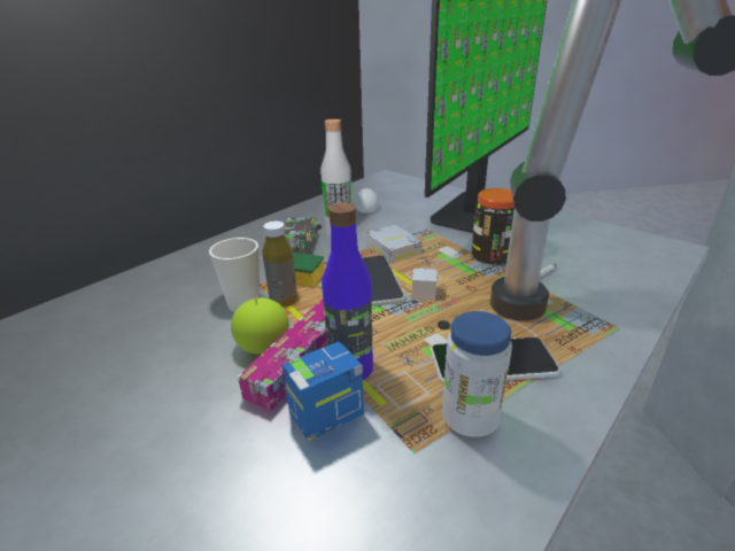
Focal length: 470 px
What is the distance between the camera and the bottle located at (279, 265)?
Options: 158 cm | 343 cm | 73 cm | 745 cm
73 cm

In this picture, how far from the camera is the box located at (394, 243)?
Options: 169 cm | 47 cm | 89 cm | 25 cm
89 cm

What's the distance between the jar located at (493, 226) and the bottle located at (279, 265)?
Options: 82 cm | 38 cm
38 cm

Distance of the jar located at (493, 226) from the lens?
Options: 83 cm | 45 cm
83 cm

